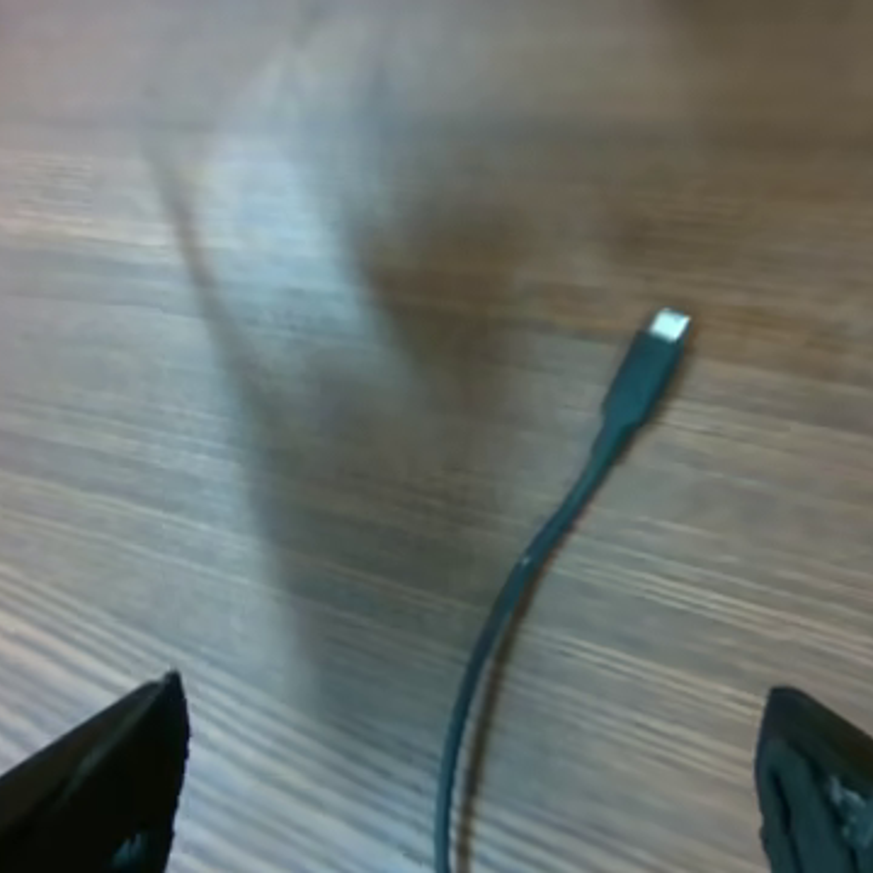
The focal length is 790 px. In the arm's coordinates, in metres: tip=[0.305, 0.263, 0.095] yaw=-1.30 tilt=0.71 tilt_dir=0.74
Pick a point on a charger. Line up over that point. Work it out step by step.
Charger: at (537, 546)
Going straight down, the gripper lands at: (632, 656)
Error right in the picture ≈ -0.024 m
Error up in the picture ≈ 0.027 m
Picture right, in the arm's axes = (cos(yaw), sin(yaw)) = (cos(-1.30), sin(-1.30)) = (0.267, -0.964)
Picture up, in the arm's axes = (-sin(yaw), cos(yaw)) = (0.964, 0.267)
Move = error right × picture right + error up × picture up = -0.024 × (0.267, -0.964) + 0.027 × (0.964, 0.267) = (0.020, 0.030) m
Goal = tip + move = (0.305, 0.263) + (0.020, 0.030) = (0.325, 0.293) m
Length of the move = √(0.020² + 0.030²) = 0.036 m
Lined up before moving (within 0.02 m)? 0.036 ≥ 0.02, so no
